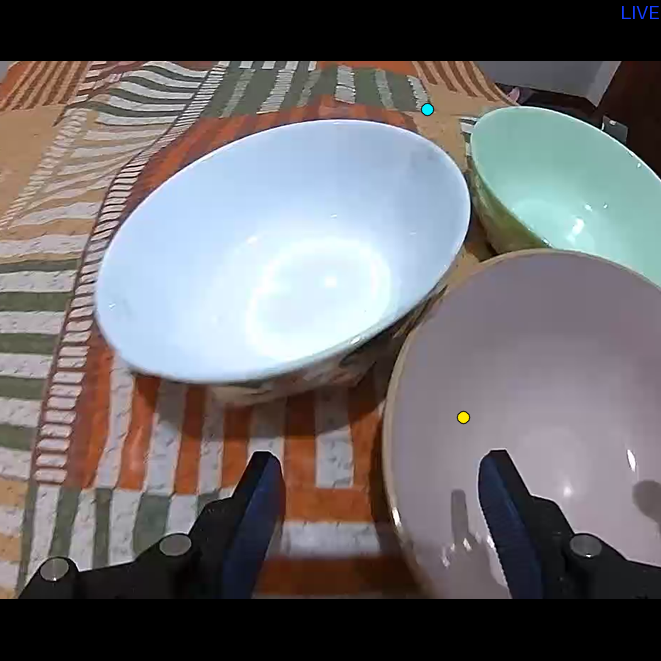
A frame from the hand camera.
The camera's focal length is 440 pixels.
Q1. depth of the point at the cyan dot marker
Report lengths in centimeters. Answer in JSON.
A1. {"answer_cm": 33.8}

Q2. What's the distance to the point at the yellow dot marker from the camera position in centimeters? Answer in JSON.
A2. {"answer_cm": 13.5}

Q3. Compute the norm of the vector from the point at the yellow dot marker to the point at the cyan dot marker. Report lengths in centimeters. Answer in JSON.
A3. {"answer_cm": 30.2}

